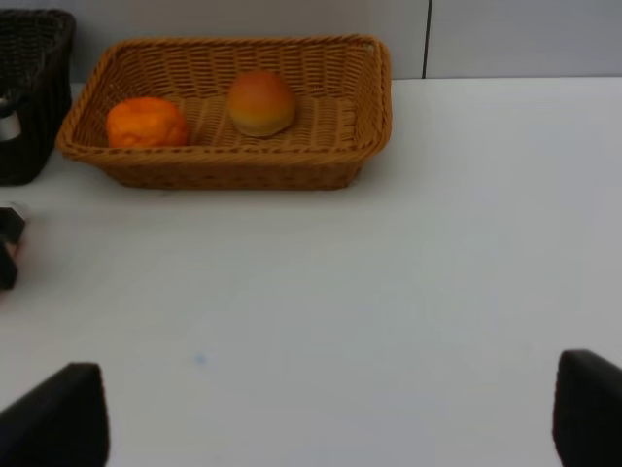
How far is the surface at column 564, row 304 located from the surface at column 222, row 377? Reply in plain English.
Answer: ~25.9 centimeters
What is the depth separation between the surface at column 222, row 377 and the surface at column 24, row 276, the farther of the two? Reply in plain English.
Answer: Estimated 7.7 centimeters.
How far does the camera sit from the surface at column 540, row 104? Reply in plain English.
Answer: That's 61.0 centimeters.
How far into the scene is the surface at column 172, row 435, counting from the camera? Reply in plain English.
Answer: Looks like 39.2 centimeters.
